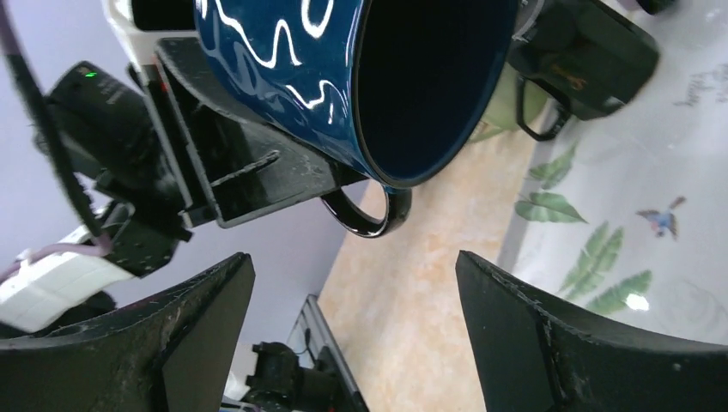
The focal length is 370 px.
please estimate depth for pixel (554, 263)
0.328 meters

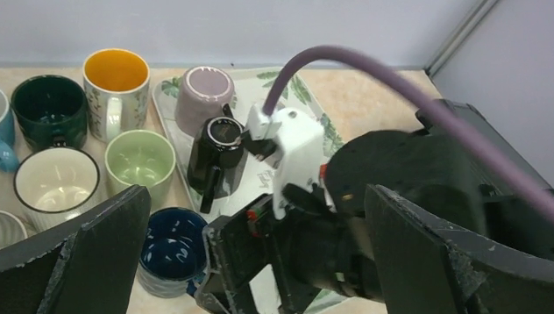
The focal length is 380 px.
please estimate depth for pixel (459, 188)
0.170 meters

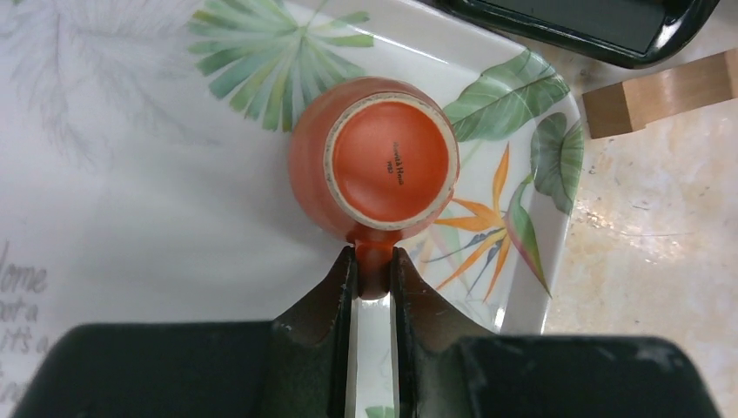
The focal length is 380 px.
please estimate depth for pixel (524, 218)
0.187 meters

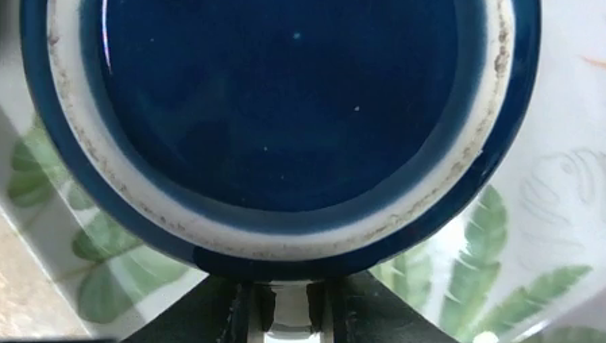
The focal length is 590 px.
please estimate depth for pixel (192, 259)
0.096 meters

